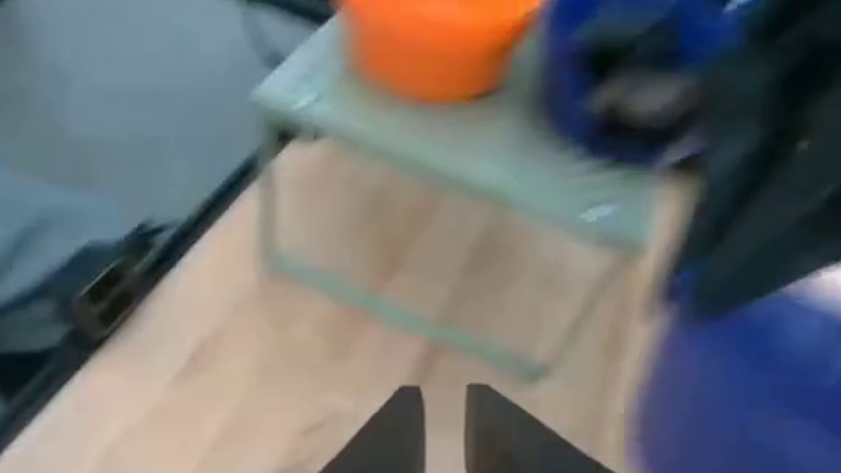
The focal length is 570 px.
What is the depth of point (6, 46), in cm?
192.4
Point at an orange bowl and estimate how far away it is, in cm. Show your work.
Pixel: (431, 36)
Edge pixels: (348, 45), (512, 45)
Apparent size = 512 − 348 = 164 px
True size ≈ 9.5 cm
Depth = focal length × true size ÷ apparent size = 570 × 9.5 ÷ 164 = 33.0 cm
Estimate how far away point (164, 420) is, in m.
0.368
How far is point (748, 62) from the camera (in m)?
0.188
